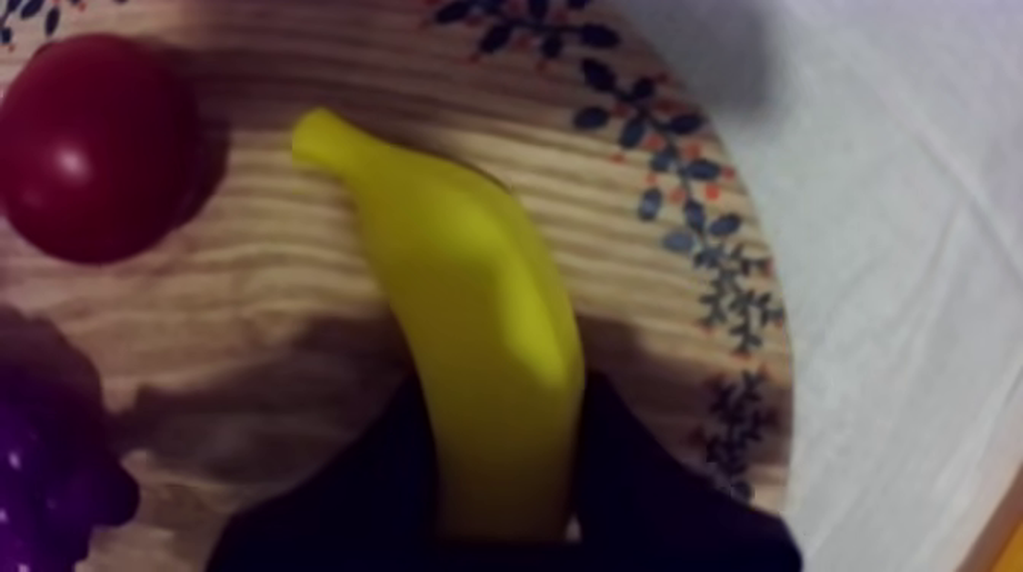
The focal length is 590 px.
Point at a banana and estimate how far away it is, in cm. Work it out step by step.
Position in the image: (455, 251)
Endpoints: (407, 336), (559, 277)
Size in pixels = √((559 − 407)² + (336 − 277)²) = 163 px
Real size ≈ 3.1 cm
Distance = focal length × real size / size in pixels = 590 × 3.1 / 163 = 11.2 cm
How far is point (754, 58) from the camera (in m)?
0.13
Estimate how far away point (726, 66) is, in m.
0.13
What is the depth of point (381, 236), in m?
0.11
